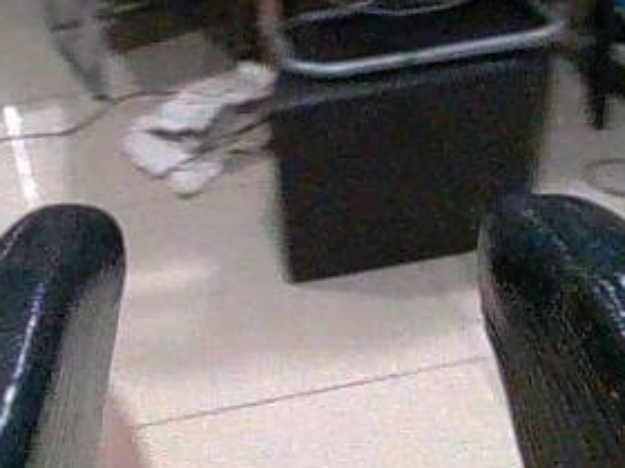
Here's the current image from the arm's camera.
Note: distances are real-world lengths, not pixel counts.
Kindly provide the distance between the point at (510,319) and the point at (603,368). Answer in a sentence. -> In the real scene, the point at (510,319) and the point at (603,368) are separated by 2.2 centimetres, point to point.
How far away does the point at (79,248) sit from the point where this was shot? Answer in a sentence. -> The camera sees the point at (79,248) at a depth of 8.6 centimetres.
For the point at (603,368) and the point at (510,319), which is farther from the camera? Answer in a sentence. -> Depth comparison of the point at (603,368) and the point at (510,319): the farther is the point at (510,319).
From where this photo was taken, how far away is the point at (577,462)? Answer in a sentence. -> Relative to the camera, the point at (577,462) sits at a depth of 8.1 centimetres.
